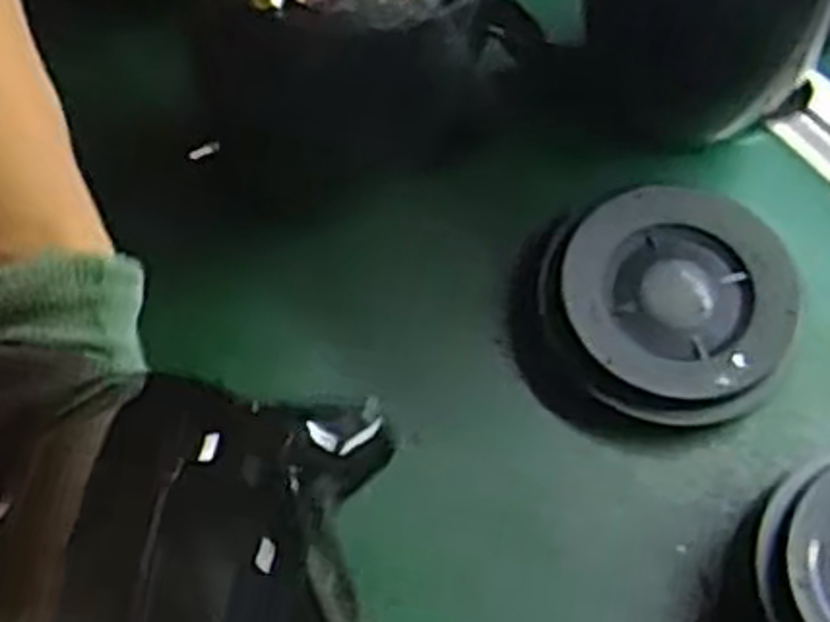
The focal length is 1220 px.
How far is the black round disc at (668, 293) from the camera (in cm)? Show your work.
Opposite edges: (535, 299), (802, 299)
Real size ~ 12.6 cm
Apparent size = 802 - 535 = 267 px
Distance = focal length * real size / apparent size = 1220 * 12.6 / 267 = 57.6 cm
